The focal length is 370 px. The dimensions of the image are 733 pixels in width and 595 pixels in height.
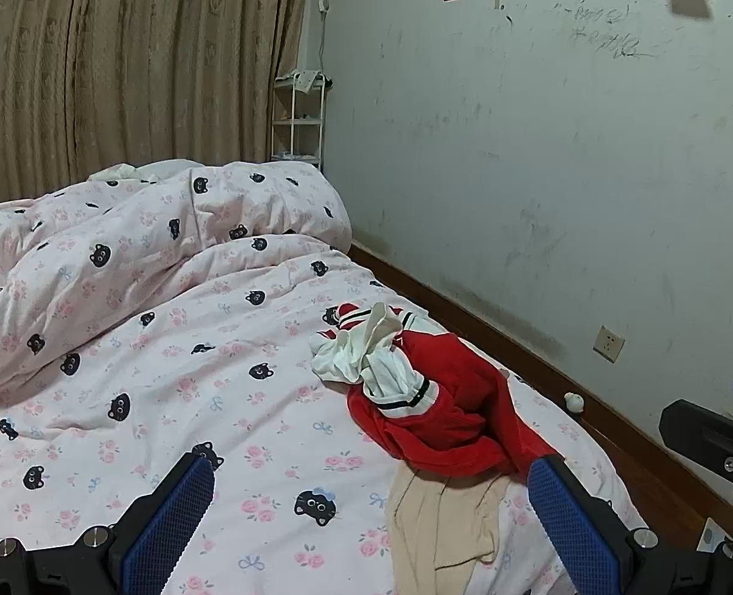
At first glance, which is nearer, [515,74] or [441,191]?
[515,74]

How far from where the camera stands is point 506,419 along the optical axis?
0.877 feet

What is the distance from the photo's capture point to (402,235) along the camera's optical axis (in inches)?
65.96

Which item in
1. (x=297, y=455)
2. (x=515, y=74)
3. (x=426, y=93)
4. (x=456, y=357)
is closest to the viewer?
(x=456, y=357)

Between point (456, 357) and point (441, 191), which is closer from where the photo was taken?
point (456, 357)

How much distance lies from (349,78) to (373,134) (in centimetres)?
37.9

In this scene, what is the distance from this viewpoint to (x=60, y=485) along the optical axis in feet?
0.756

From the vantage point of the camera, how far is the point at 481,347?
1382 millimetres

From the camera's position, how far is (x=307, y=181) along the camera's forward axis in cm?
81.9

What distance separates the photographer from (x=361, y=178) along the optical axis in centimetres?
181.2

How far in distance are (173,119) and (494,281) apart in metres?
1.828

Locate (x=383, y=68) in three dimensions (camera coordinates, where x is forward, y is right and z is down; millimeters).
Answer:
(1475, 77, -1058)

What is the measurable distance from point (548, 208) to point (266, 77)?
5.454 ft

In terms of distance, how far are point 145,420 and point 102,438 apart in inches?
2.25

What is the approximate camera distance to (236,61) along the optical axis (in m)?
1.684

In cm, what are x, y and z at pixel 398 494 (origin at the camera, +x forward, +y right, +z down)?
(27.9, 2.7, 16.4)

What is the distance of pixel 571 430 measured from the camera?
1.135ft

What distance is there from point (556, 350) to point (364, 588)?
1.111 meters

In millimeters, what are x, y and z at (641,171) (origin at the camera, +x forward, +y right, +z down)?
(765, 733, -373)

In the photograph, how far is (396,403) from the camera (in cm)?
30.0

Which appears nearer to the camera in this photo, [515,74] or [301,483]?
[301,483]

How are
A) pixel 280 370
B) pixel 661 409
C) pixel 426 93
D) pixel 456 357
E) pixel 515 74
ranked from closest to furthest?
pixel 456 357
pixel 280 370
pixel 661 409
pixel 515 74
pixel 426 93

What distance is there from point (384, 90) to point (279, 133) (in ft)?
2.486
